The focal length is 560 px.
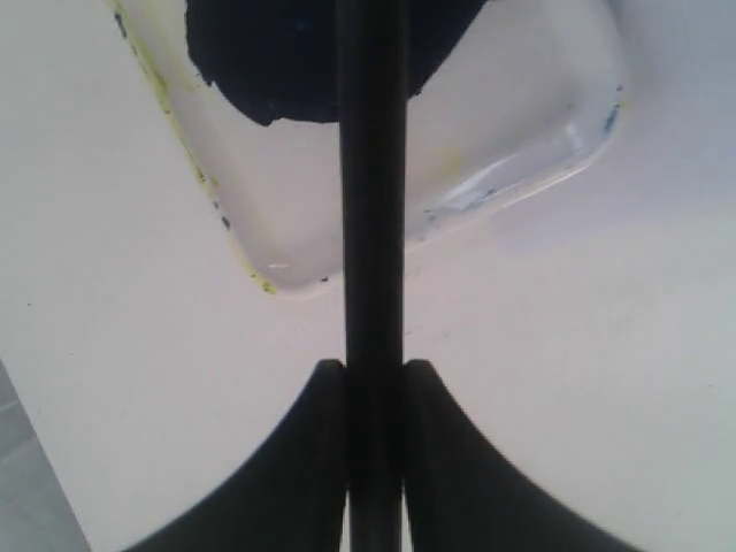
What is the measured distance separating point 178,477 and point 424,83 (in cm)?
31.6

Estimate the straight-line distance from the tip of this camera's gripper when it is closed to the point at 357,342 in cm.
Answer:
2.5

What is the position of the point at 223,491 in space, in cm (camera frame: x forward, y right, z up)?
(7.2, -1.8, -3.0)

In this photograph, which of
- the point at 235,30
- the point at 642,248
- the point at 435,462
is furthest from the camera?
the point at 235,30

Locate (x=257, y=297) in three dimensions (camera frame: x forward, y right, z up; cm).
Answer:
(31.4, -6.1, -2.6)

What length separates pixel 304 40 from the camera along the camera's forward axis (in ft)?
0.83

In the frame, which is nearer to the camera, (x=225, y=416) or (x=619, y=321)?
(x=619, y=321)

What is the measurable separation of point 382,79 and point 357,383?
0.05 metres

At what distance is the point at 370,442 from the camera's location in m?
0.10

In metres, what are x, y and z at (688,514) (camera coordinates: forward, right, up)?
(0.239, 0.134, -0.111)

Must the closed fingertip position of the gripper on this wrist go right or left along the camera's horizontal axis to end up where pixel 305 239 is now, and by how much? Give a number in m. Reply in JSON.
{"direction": "left", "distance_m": 0.032}

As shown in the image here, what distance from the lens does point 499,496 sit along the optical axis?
70mm

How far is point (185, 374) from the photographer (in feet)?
1.18

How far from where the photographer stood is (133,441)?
1.331 ft

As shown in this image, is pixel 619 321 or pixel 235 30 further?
pixel 235 30

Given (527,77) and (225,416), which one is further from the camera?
(225,416)

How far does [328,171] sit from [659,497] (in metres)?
0.20

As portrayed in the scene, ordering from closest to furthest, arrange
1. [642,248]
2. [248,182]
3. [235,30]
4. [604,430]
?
[642,248] < [604,430] < [235,30] < [248,182]

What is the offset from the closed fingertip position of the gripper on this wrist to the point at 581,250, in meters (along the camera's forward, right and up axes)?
(0.108, 0.084, 0.032)

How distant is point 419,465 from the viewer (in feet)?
0.29

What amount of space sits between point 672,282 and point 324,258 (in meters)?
0.15

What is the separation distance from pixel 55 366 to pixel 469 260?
1.102 feet

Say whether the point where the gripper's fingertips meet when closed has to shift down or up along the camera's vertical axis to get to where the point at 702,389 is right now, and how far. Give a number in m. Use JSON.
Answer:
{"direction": "down", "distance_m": 0.022}

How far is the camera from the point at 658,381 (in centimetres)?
22.9

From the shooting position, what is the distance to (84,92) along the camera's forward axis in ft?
1.08

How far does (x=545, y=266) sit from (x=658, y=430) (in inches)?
3.19

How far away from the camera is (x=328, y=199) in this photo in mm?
273
